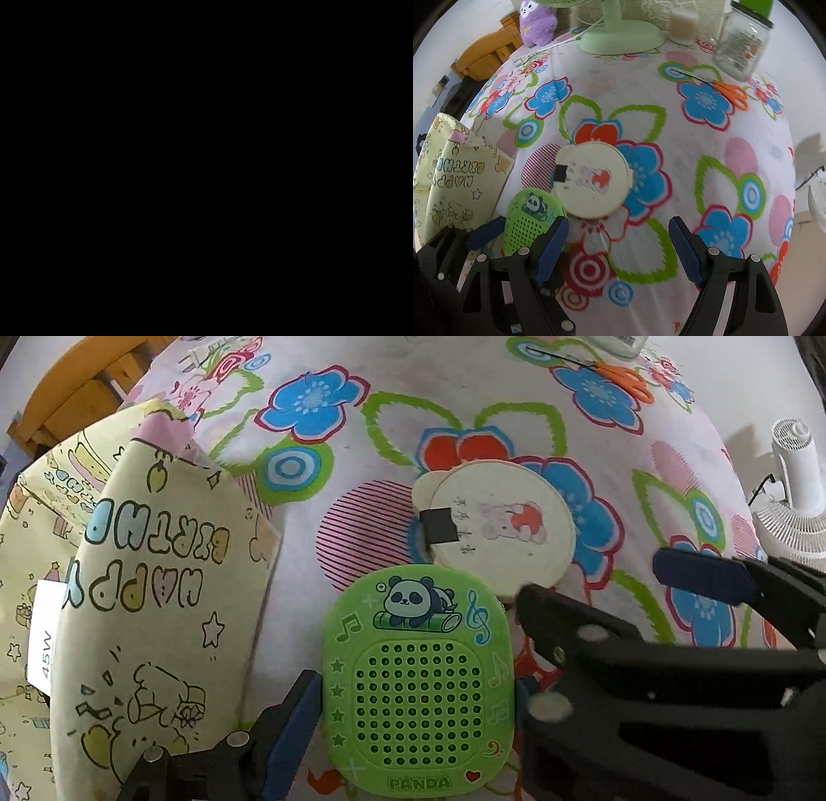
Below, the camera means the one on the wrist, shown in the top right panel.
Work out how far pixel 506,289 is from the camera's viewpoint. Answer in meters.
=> 0.123
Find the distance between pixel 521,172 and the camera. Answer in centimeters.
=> 16.4
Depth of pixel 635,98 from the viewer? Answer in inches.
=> 6.9
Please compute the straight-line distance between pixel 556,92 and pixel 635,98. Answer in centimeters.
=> 11.6
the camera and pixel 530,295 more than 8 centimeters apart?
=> no
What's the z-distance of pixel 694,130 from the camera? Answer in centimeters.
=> 15.5
